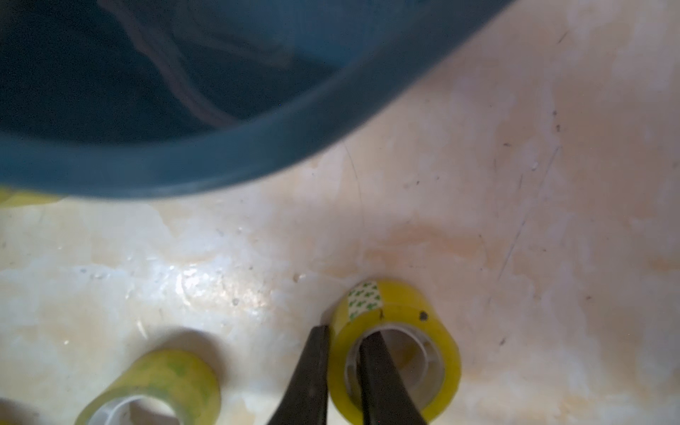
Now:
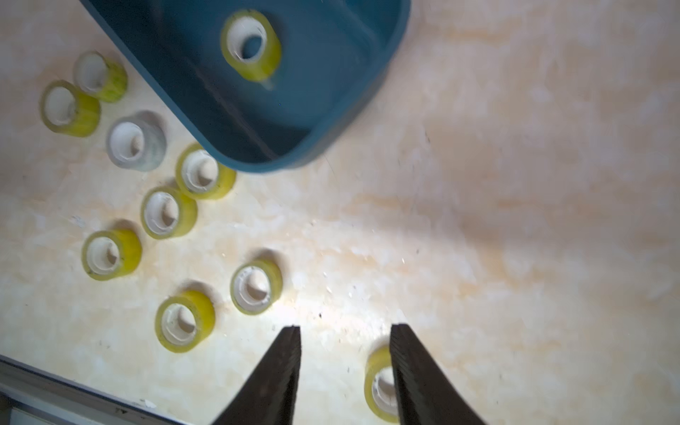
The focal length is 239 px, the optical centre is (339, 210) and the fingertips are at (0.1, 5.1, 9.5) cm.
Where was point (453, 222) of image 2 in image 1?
[572, 294]
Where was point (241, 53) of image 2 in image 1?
out of view
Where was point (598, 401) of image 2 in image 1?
out of view
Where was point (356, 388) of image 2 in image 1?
out of view
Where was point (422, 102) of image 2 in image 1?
[560, 42]
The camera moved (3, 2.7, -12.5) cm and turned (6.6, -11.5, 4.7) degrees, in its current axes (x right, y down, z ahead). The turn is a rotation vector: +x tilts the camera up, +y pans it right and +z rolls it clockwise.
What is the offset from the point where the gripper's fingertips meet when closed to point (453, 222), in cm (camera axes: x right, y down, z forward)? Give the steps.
Same point in image 1: (572, 294)
Lens distortion: small
Corrected for the turn = (572, 294) rotated by (-6.6, 11.5, -4.7) degrees = (719, 327)
Shift in x = 719 - 453 = 266 px
Pixels from centre = 719 - 339 = 380 px
Depth = (focal length * move right - pixels from centre * move ahead) / shift = (239 * 3 - 380 * (-12.5)) / 266 = (717 - (-4750)) / 266 = 5467 / 266 = 20.6 cm
Right of the camera = (x - centre x) * depth / focal length = (453 - 339) * 20.6 / 239 = 9.8 cm
Down from the camera = (y - centre y) * depth / focal length = (222 - 210) * 20.6 / 239 = 1.0 cm
Offset = (right, down, depth) - fingertips = (9.8, 1.0, 20.6) - (0.1, 5.1, 9.5) = (9.7, -4.1, 11.1) cm
Between the fingers? no
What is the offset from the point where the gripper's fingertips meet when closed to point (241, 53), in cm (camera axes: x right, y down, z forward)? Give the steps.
Same point in image 1: out of view, so can't triangulate
Depth: about 22.2 cm
Right of the camera: about -9.2 cm
Down from the camera: about -13.6 cm
Offset = (right, down, depth) - fingertips = (-9.2, -13.6, 22.2) - (0.1, 5.1, 9.5) = (-9.3, -18.7, 12.7) cm
Between the fingers? no
